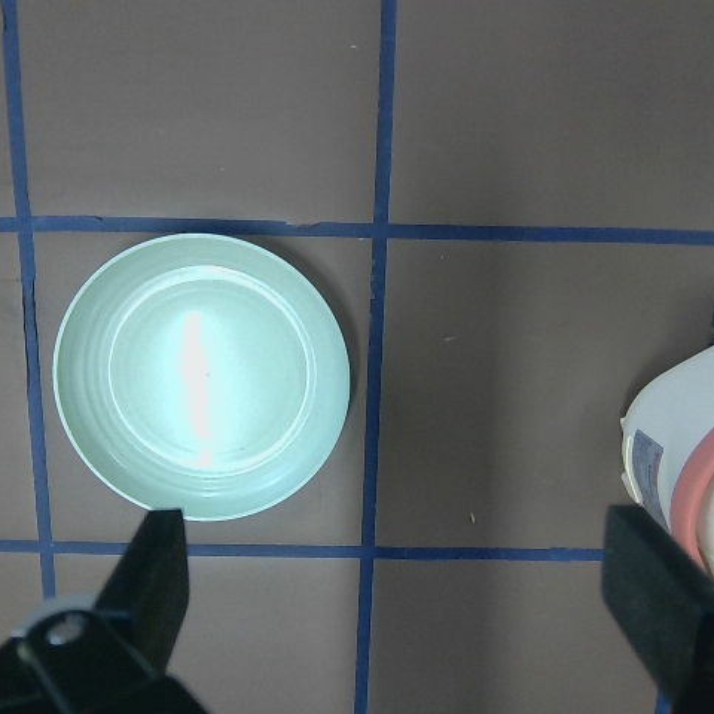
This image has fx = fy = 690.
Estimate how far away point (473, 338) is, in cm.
48.6
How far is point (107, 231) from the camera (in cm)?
47.4
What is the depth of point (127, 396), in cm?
48.7
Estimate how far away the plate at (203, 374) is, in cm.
47.7
